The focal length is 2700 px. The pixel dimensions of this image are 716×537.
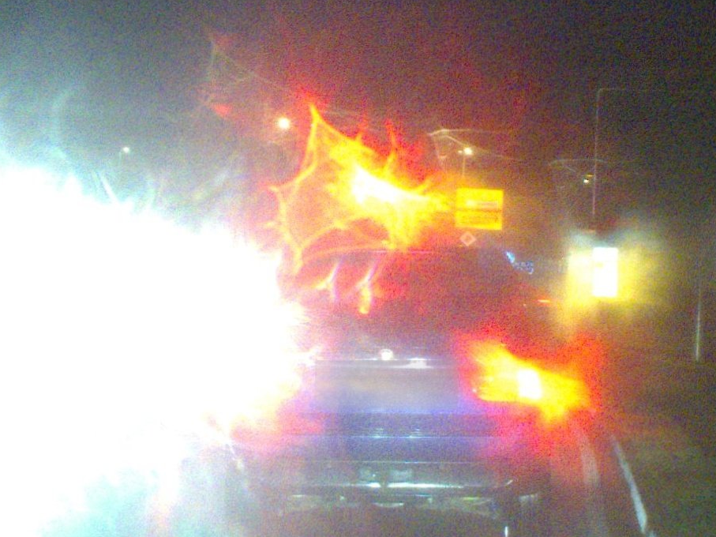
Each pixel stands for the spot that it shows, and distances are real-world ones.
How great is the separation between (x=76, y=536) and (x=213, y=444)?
2114 mm

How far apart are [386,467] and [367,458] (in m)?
0.11

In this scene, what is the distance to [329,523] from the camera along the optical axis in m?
13.9

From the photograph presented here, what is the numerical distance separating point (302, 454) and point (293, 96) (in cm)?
181

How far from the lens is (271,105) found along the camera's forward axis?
45.0ft

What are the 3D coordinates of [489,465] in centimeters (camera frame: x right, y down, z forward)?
(67, 100, 1378)

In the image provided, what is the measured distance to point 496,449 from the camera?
13.8 metres

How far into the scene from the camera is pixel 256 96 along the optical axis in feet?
45.3

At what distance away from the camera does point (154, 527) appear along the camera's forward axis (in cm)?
1646

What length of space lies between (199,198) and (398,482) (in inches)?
69.4

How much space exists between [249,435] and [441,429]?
3.23ft

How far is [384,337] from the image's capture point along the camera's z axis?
45.3 feet

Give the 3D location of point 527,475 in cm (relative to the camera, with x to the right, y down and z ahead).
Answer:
(87, 105, 1383)

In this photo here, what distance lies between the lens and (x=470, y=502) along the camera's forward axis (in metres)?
13.8

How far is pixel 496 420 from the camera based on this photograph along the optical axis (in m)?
13.8

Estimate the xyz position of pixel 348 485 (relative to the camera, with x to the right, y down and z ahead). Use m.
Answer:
(-0.05, 1.10, 13.80)

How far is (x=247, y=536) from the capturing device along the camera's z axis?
13798 mm

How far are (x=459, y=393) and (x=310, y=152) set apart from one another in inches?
56.7
